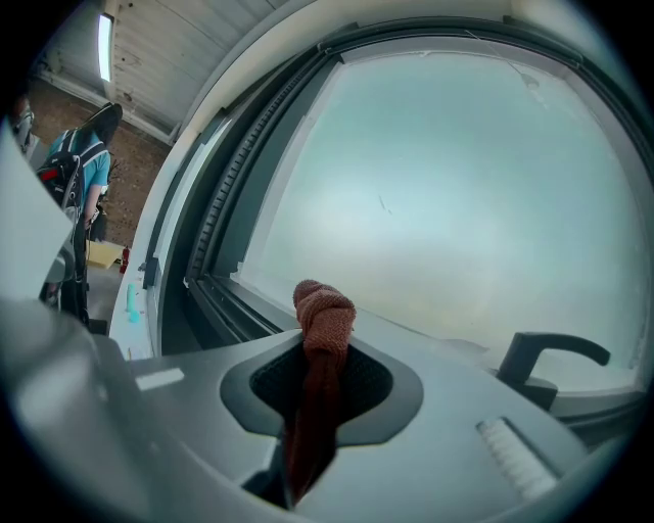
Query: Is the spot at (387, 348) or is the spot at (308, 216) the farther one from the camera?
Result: The spot at (308, 216).
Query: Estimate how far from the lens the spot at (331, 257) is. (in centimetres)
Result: Approx. 18.6 cm.
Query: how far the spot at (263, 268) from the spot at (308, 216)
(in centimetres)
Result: Approx. 11.2 cm.
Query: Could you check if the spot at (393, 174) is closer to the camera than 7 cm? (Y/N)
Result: N.
